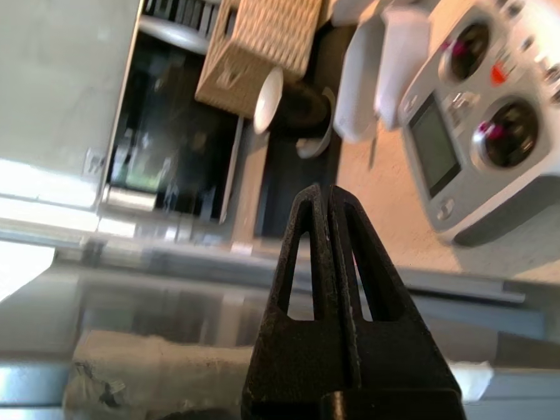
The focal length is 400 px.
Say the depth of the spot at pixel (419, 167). That's 37.1cm.
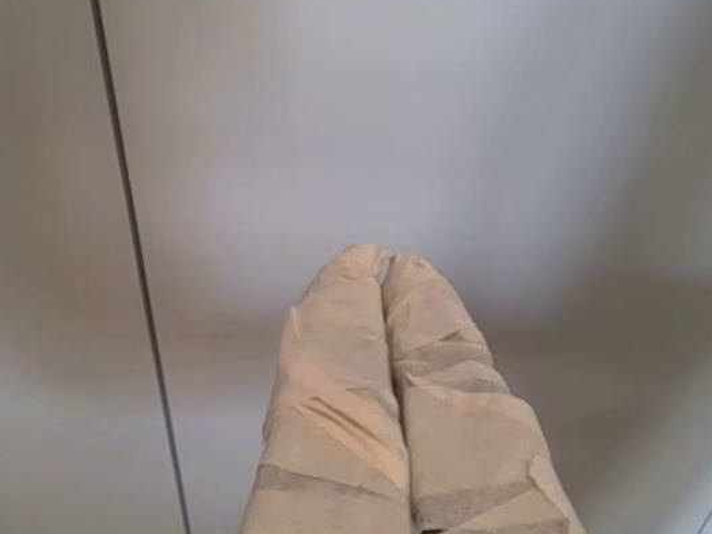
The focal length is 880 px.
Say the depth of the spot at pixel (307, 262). That's 55.2cm.
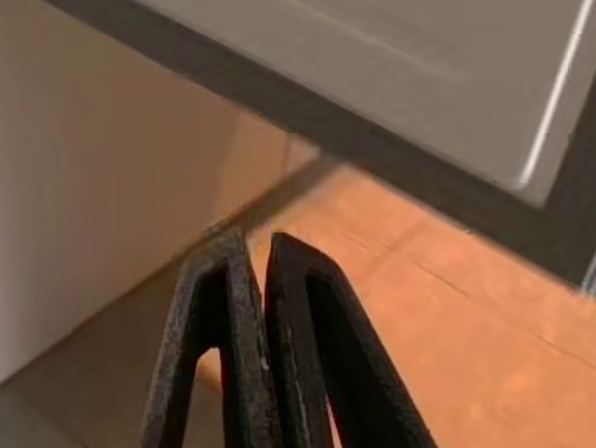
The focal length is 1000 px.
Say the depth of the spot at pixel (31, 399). That's 130.9cm.
